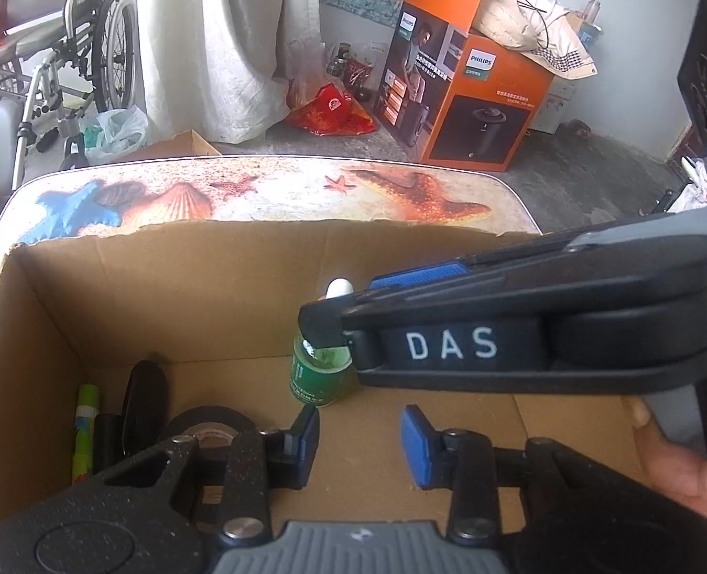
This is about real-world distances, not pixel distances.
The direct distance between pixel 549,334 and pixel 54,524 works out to 0.095m.
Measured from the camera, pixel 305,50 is 1.135m away.
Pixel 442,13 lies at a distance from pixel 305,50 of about 0.464m.
